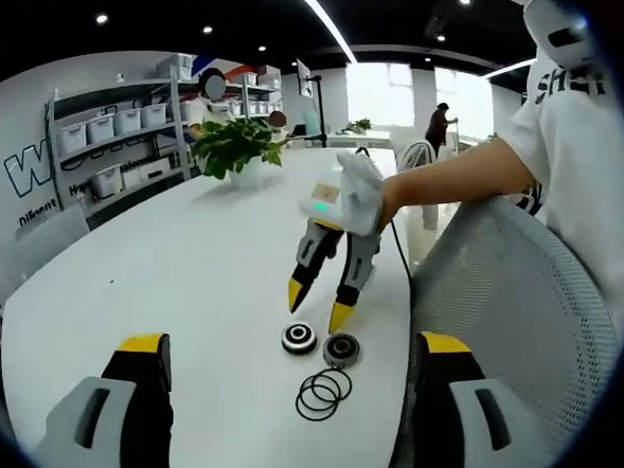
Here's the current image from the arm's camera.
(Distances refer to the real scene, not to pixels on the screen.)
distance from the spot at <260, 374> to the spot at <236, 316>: 10.5 cm
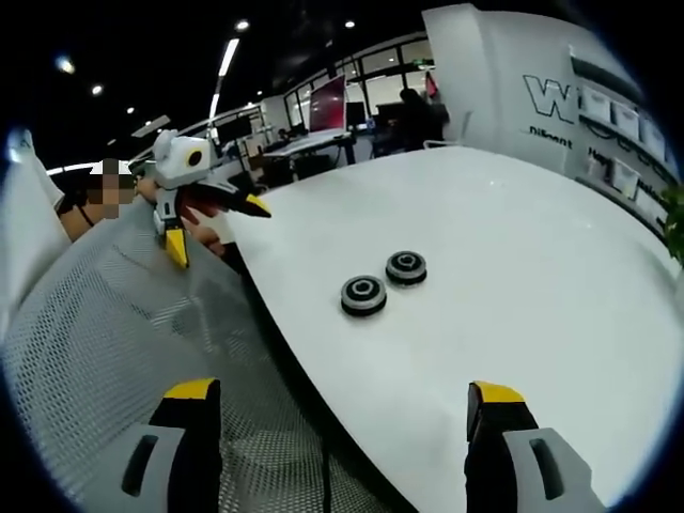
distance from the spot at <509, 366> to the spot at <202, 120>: 616.5 cm
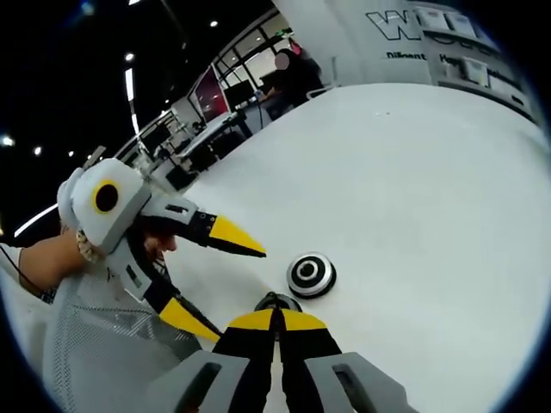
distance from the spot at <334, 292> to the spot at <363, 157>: 22.3 cm
